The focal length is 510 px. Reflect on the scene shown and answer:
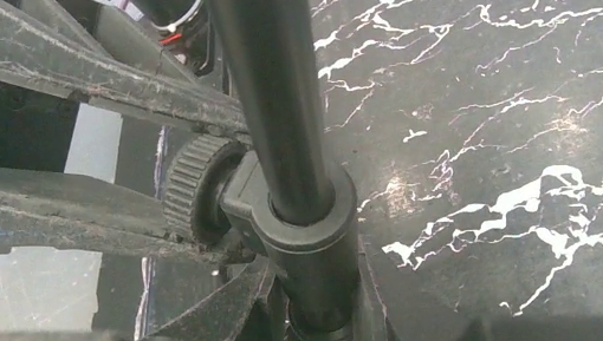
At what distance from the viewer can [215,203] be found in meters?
0.109

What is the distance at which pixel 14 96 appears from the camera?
14.5 centimetres

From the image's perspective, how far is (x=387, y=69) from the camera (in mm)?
382

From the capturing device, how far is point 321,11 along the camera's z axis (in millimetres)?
455

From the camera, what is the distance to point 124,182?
47.4 centimetres

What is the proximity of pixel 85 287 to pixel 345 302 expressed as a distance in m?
0.364

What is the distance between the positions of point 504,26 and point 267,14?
0.325m

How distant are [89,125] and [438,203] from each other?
397 mm

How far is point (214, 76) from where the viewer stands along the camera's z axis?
19.49 inches

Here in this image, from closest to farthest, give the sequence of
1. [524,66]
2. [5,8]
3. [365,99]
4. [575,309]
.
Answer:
1. [5,8]
2. [575,309]
3. [524,66]
4. [365,99]

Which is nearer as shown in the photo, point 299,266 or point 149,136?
point 299,266

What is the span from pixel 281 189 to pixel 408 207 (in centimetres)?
23.4

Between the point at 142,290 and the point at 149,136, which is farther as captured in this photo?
the point at 149,136

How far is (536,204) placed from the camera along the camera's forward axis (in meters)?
0.278

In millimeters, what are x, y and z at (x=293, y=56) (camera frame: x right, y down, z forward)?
(-1, -16, 72)

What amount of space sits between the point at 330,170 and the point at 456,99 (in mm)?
259

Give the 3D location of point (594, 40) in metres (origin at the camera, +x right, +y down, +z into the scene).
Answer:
(0.181, -0.080, 0.307)

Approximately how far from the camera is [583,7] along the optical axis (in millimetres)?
322

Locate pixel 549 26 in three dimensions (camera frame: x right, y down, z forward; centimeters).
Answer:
(16.3, -9.5, 32.8)

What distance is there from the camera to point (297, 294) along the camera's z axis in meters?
0.122

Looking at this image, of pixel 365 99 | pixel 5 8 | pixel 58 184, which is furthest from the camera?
pixel 365 99

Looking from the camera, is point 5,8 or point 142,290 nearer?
point 5,8

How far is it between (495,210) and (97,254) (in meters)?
0.330
